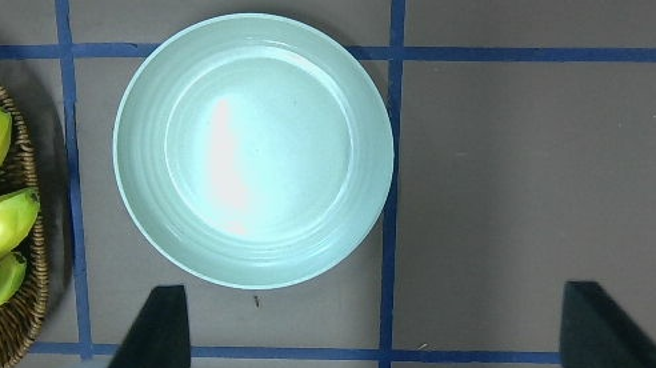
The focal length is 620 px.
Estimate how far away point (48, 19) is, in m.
0.444
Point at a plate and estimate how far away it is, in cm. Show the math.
Location: (252, 150)
Edge pixels: (114, 151), (392, 151)
Apparent size = 392 − 114 = 278 px
Actual size ≈ 19.5 cm
Depth = focal length × actual size / apparent size = 620 × 19.5 / 278 = 43.5 cm
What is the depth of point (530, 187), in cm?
46.2
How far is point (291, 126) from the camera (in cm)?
45.0
